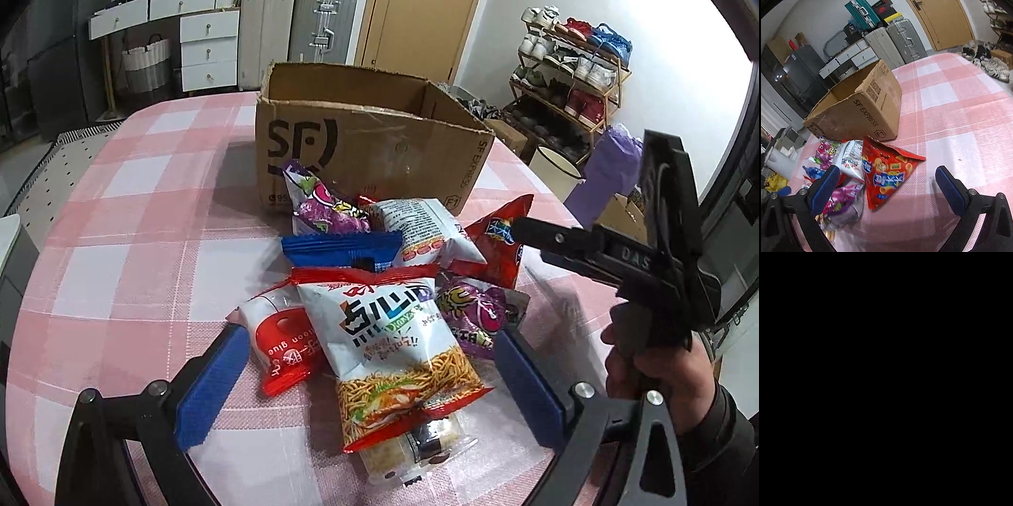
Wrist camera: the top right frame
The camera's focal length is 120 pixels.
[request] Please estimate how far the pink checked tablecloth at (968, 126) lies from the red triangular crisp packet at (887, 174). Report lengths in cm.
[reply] 15.6
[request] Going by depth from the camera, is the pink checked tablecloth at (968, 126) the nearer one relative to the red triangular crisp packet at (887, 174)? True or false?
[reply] False
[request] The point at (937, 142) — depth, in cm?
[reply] 18.4
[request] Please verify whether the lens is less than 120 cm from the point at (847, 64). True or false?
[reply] False
